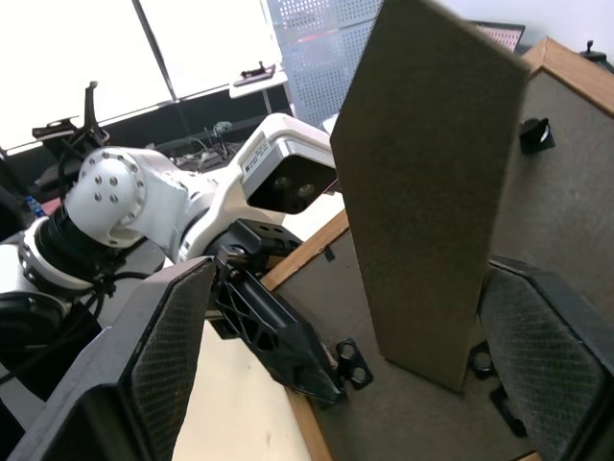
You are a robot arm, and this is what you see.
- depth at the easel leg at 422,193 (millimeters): 88
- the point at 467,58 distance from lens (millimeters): 69
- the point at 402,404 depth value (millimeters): 145
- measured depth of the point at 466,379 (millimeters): 136
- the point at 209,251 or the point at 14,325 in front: point at 209,251
